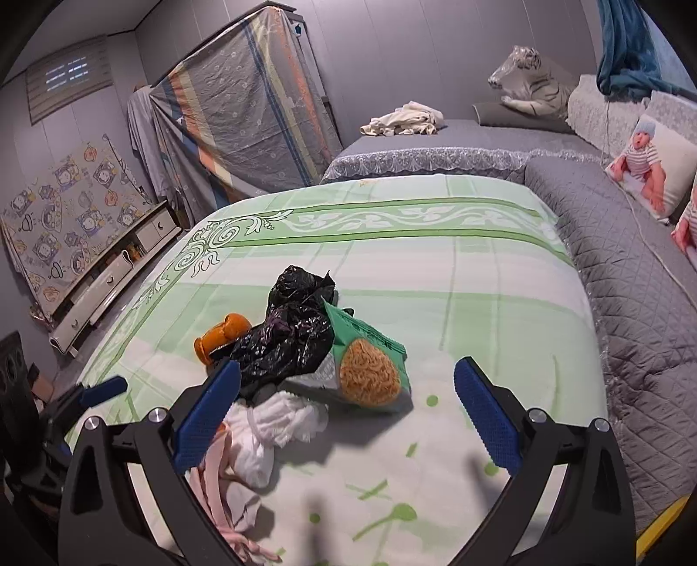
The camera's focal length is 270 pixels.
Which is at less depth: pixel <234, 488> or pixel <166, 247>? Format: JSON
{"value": "pixel <234, 488>"}
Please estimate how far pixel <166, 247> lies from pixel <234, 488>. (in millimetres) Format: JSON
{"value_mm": 3016}
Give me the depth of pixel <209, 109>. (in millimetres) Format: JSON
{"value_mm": 1566}
